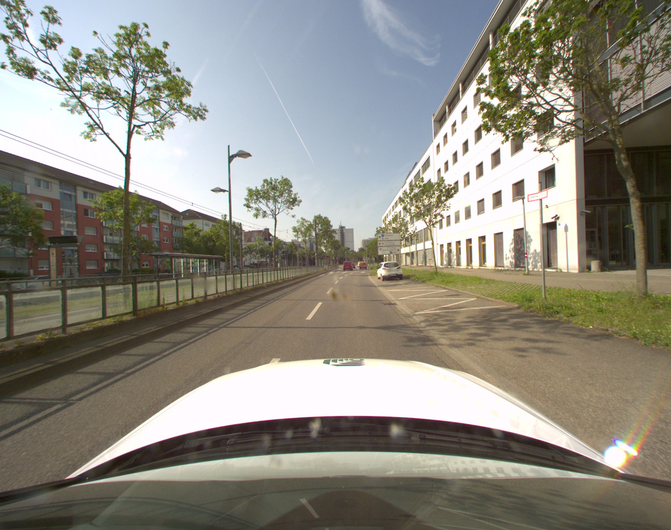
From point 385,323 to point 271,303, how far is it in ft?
16.3

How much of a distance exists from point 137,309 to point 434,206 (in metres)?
18.0

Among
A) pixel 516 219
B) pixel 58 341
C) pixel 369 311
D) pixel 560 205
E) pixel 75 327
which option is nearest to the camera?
pixel 58 341

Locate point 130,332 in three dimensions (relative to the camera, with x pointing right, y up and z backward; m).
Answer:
(-4.39, -1.43, -5.25)

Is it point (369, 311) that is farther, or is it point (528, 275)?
point (528, 275)

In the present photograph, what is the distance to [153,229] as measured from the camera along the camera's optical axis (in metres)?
53.1

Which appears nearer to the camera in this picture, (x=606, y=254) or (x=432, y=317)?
(x=432, y=317)

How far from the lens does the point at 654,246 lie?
579 inches

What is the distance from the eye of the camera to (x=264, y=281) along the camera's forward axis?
47.6 feet

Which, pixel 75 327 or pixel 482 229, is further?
pixel 482 229

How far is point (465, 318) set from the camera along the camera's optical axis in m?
6.41

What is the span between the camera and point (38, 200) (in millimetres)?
32731

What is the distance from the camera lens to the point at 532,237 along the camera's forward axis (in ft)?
57.2

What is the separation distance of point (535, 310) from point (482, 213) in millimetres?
20427

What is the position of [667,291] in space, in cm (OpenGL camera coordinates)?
(907, -75, -695)

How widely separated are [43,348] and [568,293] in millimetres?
11792

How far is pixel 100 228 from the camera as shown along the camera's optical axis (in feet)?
133

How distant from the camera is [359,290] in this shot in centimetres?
1408

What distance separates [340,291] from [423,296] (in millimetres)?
4594

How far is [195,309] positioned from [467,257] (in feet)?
88.8

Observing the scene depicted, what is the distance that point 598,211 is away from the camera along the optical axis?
1496 cm

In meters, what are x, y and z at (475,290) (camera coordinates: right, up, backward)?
(5.60, -1.11, -10.39)

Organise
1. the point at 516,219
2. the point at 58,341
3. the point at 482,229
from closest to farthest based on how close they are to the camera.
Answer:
1. the point at 58,341
2. the point at 516,219
3. the point at 482,229
